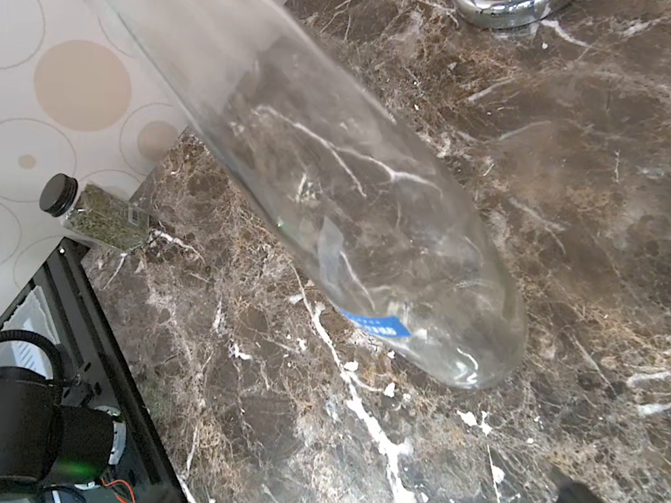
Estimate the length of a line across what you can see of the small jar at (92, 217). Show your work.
Physical span: about 5.4 cm
Edges: (83, 237), (106, 191)
Span in pixels = sqrt((106 - 83)^2 + (237 - 191)^2) = 51 px
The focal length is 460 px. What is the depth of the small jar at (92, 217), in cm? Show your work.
Depth = focal length * physical span / span in pixels = 460 * 5.4 / 51 = 48.7 cm
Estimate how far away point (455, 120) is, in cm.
41.2
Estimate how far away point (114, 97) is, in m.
0.589
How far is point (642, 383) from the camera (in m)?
0.279
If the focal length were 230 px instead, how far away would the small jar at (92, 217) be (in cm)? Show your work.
Depth = focal length * physical span / span in pixels = 230 * 5.4 / 51 = 24.4 cm
